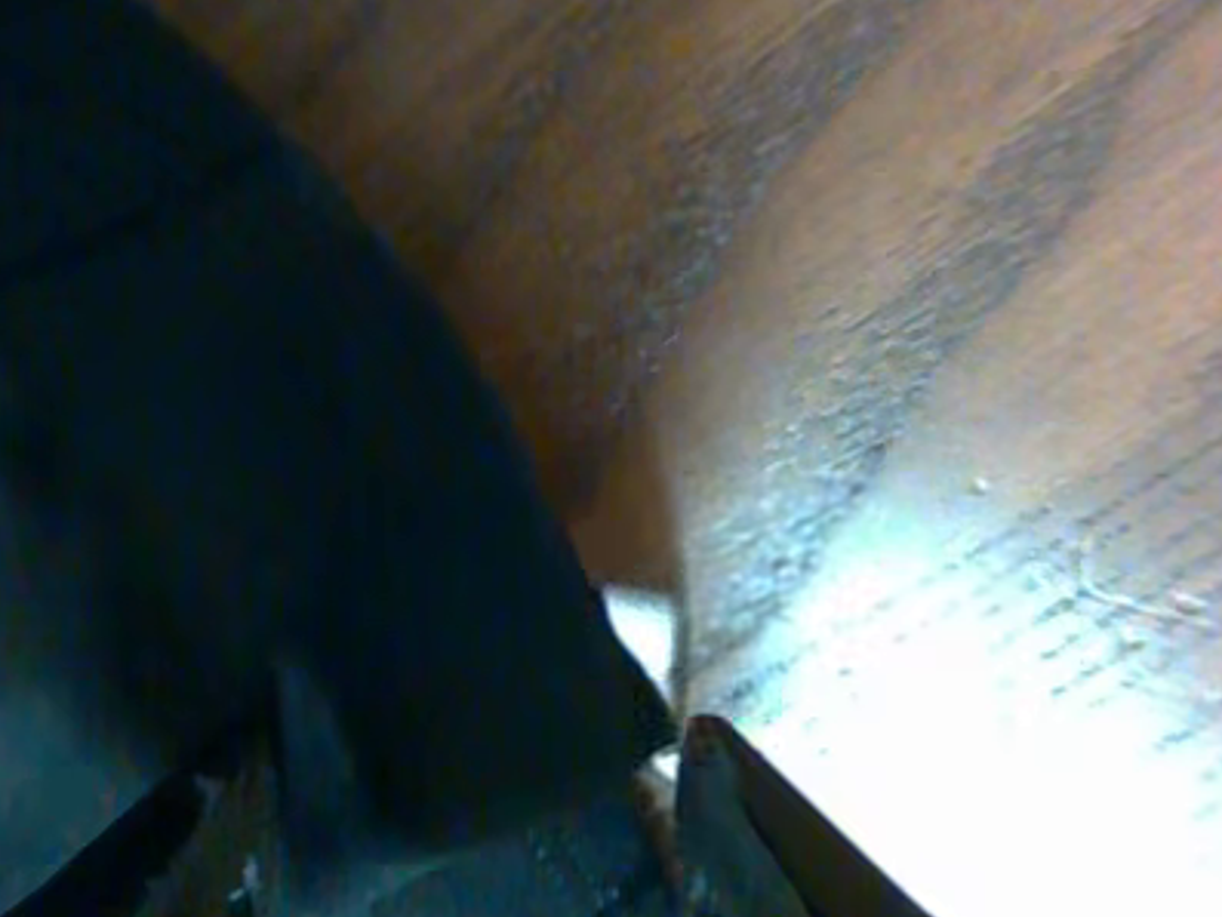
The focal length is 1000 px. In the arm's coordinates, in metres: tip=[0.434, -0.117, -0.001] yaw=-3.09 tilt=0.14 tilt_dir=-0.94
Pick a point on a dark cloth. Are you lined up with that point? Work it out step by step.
Dark cloth: at (10, 453)
Going straight down, the gripper lands at: (478, 770)
Error right in the image ≈ -0.043 m
Error up in the image ≈ 0.031 m
Image right, in the arm's axes = (cos(yaw), sin(yaw)) = (cos(-3.09), sin(-3.09)) = (-0.999, -0.052)
Image up, in the arm's axes = (-sin(yaw), cos(yaw)) = (0.052, -0.999)
Move = error right × image right + error up × image up = -0.043 × (-0.999, -0.052) + 0.031 × (0.052, -0.999) = (0.045, -0.029) m
Target = tip + move = (0.434, -0.117) + (0.045, -0.029) = (0.479, -0.146) m
Distance to move = √(0.045² + (-0.029)²) = 0.054 m
Lined up (within 0.02 m)? 0.054 ≥ 0.02, so no
